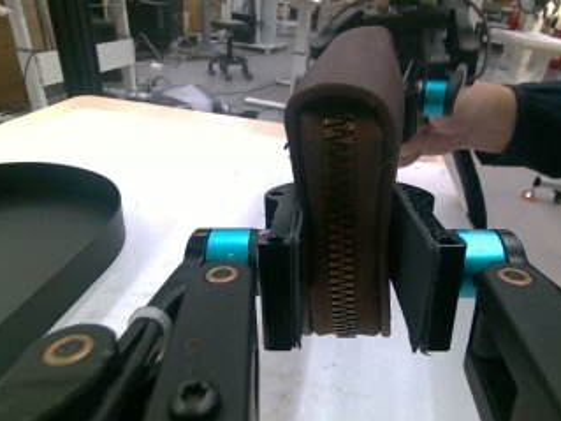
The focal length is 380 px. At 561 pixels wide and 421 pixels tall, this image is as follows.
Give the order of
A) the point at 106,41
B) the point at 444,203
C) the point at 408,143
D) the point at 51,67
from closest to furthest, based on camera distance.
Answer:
the point at 408,143 < the point at 444,203 < the point at 51,67 < the point at 106,41

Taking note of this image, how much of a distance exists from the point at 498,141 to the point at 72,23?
49.21 inches

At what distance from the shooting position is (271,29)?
16.241 feet

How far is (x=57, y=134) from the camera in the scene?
1.518 feet

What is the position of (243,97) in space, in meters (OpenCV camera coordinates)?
(-0.273, -0.854, 2.929)

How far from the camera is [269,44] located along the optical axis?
16.017 ft

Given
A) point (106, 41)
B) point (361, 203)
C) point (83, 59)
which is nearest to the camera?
point (361, 203)

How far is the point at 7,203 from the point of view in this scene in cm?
32.9

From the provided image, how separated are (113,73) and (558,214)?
9.113ft

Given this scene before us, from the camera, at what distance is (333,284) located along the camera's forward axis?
0.094m

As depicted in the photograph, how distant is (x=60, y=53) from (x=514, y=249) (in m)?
1.422

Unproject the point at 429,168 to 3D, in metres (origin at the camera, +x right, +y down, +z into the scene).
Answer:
(0.189, -0.053, 0.468)

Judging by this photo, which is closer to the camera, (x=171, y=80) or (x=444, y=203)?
(x=444, y=203)

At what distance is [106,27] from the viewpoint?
7.832 feet

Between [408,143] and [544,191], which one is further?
[544,191]

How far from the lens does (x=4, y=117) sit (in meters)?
2.158

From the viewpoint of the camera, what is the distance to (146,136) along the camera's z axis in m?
0.479

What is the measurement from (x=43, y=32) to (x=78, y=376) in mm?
2437

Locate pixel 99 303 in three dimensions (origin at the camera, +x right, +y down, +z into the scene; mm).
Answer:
(-111, 58, 244)

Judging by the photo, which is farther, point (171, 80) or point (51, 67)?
point (171, 80)

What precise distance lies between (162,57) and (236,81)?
996 millimetres

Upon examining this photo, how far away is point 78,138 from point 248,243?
1.451 ft

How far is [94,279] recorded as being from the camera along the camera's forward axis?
25.8 centimetres
